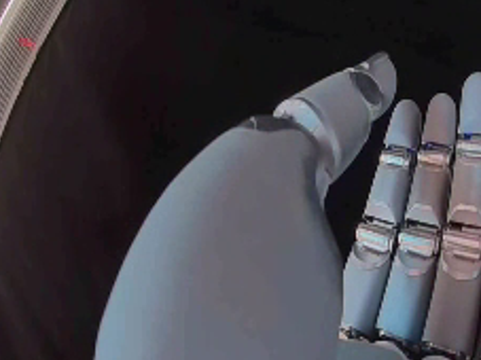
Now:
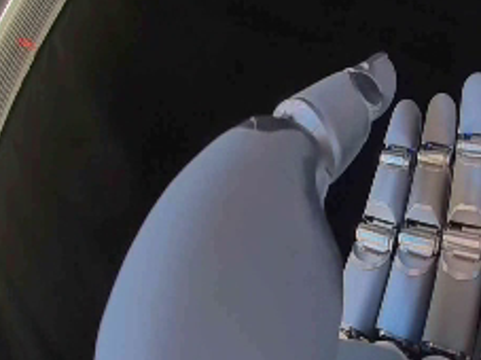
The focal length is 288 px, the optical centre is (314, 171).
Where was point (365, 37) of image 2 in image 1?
[367, 32]
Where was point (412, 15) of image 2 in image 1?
[413, 11]
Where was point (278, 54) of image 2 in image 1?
[279, 51]
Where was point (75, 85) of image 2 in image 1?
[76, 85]
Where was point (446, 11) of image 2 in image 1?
[447, 7]
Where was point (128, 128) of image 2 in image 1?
[129, 127]
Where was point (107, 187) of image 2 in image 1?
[108, 186]
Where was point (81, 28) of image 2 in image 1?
[82, 28]
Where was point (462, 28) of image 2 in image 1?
[464, 24]
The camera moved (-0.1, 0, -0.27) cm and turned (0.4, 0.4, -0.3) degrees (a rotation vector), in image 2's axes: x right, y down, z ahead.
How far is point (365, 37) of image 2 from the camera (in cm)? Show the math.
Match in image 1: (367, 32)
Lens distortion: too large to triangulate
Depth ≈ 63.6 cm
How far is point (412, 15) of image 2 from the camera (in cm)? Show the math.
Match in image 1: (413, 11)
Lens distortion: too large to triangulate
Depth ≈ 63.5 cm
